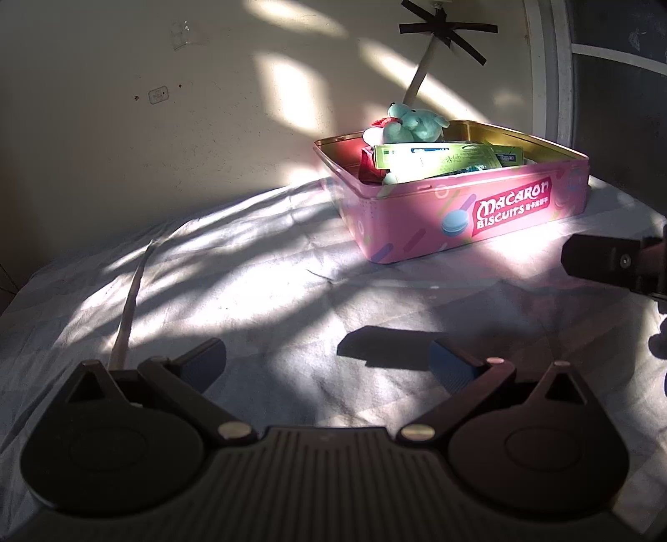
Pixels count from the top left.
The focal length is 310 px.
Q1. At what distance from the camera does pixel <416, 461> appear?
A1. 5.1 centimetres.

Q2. What is the Euclidean distance between pixel <333, 21> and pixel <295, 261>?
A2. 39.5 centimetres.

Q3. Distance of pixel <416, 461> relative to pixel <475, 44>?
A3. 66.0 centimetres.

Q4. From the camera, how far is pixel <333, 21>?
A4. 37.9 centimetres.

Q5. Find the depth of pixel <75, 261>.
A5. 42.7 centimetres.

Q6. Pixel <475, 44> farther than pixel <499, 495> by?
A6. 39.1 centimetres.

Q7. What's the spatial distance between pixel <198, 249> and pixel <75, 261>?
A7. 30.1 centimetres.

